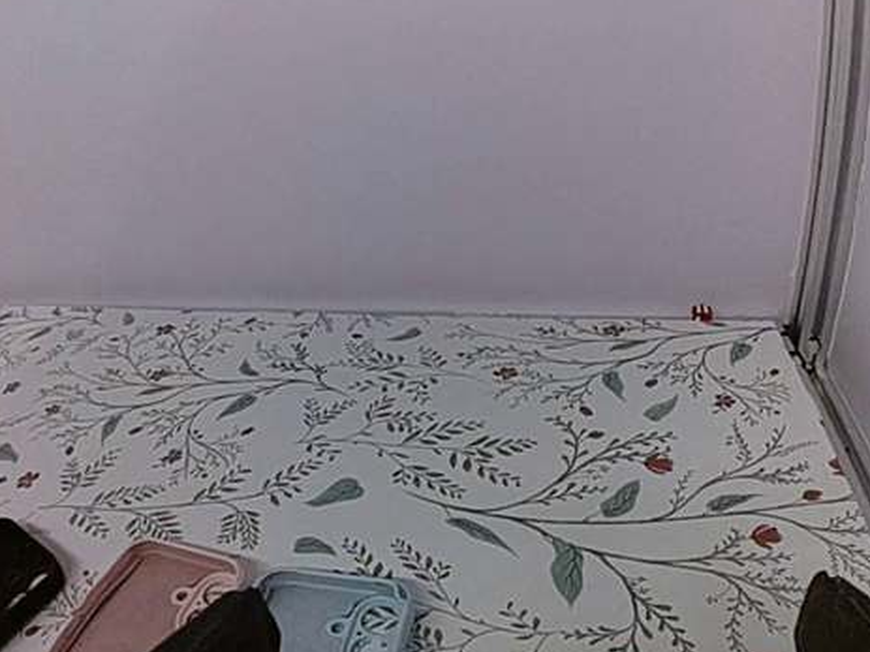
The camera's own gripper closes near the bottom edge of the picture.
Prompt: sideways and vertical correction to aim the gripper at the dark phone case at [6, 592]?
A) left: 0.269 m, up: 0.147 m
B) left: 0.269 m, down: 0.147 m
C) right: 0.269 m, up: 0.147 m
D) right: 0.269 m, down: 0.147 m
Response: B)

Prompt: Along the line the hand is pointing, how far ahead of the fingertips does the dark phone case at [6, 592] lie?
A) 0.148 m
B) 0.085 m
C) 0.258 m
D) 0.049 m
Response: B)

